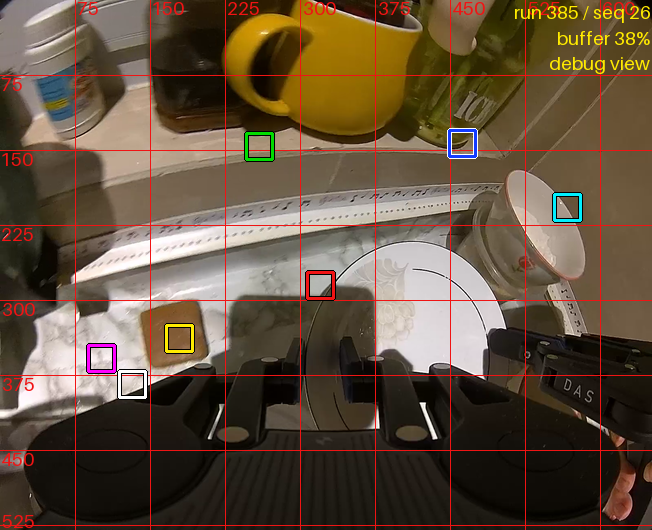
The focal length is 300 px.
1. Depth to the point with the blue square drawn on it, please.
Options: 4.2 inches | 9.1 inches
9.1 inches
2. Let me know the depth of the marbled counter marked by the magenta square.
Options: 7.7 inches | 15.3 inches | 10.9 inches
7.7 inches
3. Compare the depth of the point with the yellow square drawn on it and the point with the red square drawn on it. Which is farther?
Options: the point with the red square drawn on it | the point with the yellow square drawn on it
the point with the red square drawn on it
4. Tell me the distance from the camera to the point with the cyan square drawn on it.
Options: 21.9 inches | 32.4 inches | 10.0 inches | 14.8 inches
10.0 inches
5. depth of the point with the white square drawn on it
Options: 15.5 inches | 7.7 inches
7.7 inches
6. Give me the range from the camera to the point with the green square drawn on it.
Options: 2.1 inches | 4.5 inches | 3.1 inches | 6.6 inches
6.6 inches
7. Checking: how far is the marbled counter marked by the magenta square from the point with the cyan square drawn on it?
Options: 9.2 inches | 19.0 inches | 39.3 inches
19.0 inches
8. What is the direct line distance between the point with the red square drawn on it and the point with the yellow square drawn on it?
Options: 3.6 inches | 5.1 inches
5.1 inches
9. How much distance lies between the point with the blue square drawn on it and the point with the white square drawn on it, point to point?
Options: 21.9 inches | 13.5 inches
13.5 inches
